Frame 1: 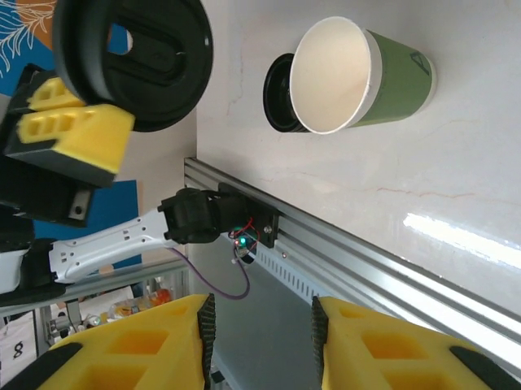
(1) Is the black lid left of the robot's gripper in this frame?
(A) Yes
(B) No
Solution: (B) No
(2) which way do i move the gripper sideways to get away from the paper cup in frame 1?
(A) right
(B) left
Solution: (B) left
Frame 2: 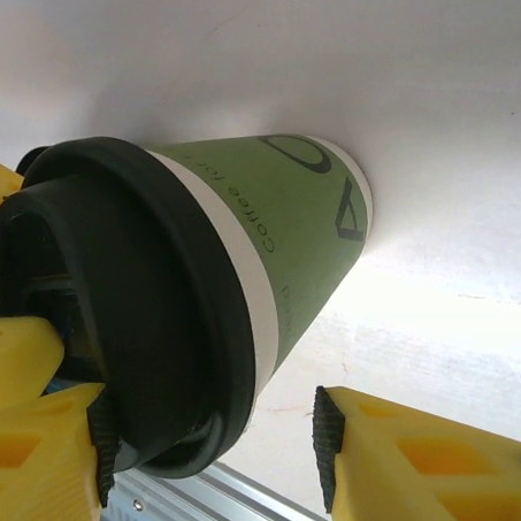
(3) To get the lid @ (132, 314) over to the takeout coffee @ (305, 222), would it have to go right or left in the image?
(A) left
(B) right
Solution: (B) right
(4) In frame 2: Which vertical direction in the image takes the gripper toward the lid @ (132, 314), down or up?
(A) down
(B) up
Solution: (B) up
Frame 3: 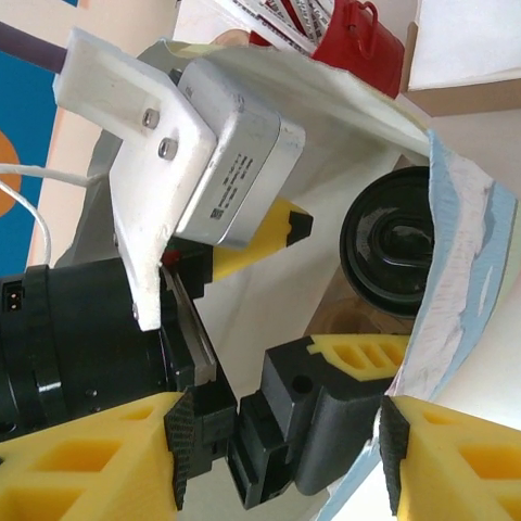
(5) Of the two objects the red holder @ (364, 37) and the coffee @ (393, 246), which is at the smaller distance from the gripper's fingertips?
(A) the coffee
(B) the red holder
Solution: (A) the coffee
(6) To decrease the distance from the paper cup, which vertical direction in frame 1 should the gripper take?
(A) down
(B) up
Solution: (B) up
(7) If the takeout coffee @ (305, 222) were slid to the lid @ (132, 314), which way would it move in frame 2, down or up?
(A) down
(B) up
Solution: (A) down
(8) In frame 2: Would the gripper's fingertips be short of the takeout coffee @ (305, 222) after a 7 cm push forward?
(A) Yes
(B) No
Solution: (B) No
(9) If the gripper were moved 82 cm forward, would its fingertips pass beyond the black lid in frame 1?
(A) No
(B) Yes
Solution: (B) Yes
